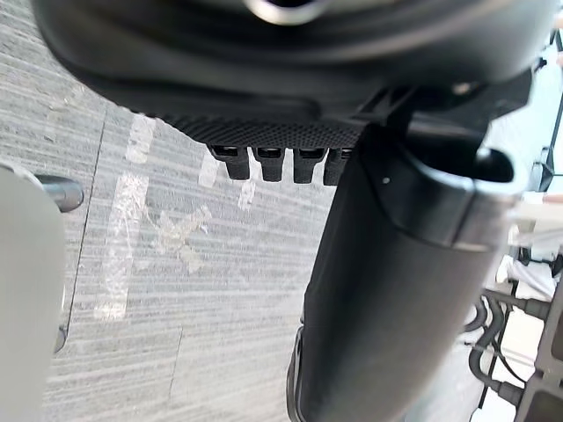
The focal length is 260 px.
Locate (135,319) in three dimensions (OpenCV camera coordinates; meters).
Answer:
(-0.357, 0.213, 0.590)

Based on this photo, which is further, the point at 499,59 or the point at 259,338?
the point at 259,338

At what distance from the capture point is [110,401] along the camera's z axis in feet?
1.906

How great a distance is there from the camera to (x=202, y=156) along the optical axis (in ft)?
2.047

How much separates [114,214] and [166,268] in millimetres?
163

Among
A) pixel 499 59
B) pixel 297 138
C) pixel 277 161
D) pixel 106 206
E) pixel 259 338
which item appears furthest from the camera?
pixel 259 338

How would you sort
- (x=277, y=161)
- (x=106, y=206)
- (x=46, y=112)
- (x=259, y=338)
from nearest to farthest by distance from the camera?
(x=277, y=161) < (x=46, y=112) < (x=106, y=206) < (x=259, y=338)

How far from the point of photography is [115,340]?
57.1 centimetres

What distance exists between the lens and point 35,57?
40.5cm

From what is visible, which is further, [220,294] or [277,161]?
[220,294]

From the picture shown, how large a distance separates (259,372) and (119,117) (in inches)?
31.23

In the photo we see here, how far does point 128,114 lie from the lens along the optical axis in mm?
516

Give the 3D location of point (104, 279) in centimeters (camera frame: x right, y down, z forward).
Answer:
(-39.3, 11.2, 54.1)

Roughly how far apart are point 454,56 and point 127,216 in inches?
24.94

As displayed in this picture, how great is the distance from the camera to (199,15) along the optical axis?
1.34 inches

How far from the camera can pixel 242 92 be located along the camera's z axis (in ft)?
0.144

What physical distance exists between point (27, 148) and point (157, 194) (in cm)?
21.6

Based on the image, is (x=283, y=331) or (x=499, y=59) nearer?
(x=499, y=59)

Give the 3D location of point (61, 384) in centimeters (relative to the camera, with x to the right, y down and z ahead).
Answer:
(-46.9, 32.0, 51.6)

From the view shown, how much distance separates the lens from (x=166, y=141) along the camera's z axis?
570 mm

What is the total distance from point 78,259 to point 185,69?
624 millimetres

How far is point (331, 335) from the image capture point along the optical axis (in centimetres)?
5.5
